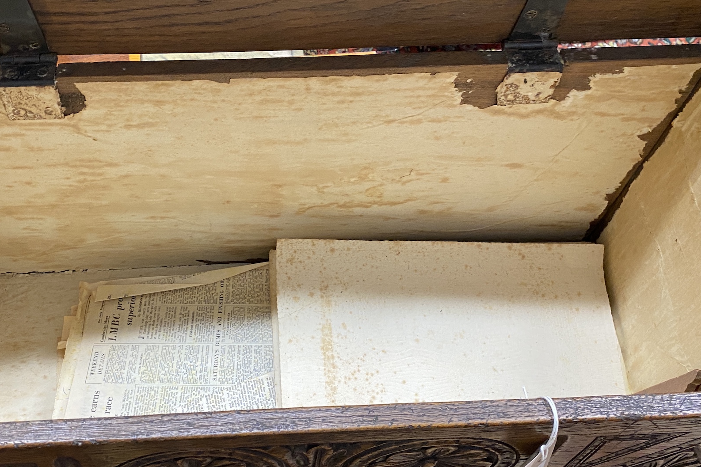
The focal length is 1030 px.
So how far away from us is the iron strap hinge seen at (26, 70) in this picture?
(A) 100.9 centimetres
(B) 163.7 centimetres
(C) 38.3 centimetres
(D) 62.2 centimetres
A
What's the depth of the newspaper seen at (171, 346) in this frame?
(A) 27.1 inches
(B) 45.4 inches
B
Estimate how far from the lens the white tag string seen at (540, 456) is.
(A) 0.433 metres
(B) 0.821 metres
B
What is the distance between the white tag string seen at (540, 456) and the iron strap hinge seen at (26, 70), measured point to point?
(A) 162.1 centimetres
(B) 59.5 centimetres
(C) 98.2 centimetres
B
